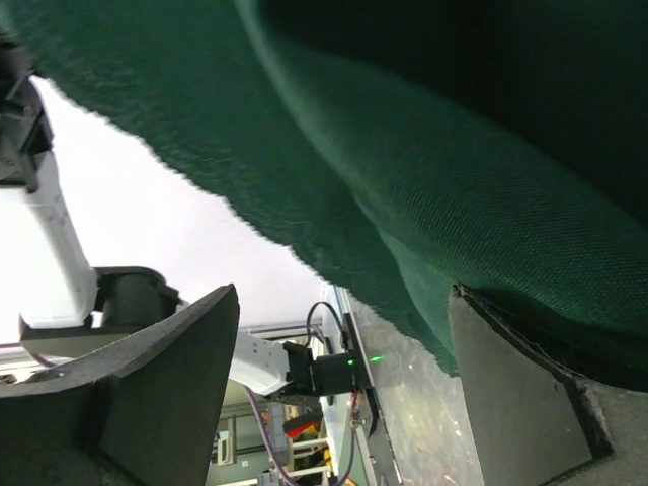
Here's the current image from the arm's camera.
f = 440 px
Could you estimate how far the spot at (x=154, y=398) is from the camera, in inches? Around 3.4 in.
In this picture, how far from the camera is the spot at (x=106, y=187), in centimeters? Depth: 77.2 cm.
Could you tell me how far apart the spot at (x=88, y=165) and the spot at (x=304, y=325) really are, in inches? It's about 23.3 in.
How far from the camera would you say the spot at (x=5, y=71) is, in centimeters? About 27.8 cm.
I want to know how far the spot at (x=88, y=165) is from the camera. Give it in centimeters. The depth is 74.0 cm.
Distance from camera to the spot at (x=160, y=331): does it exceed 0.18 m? no
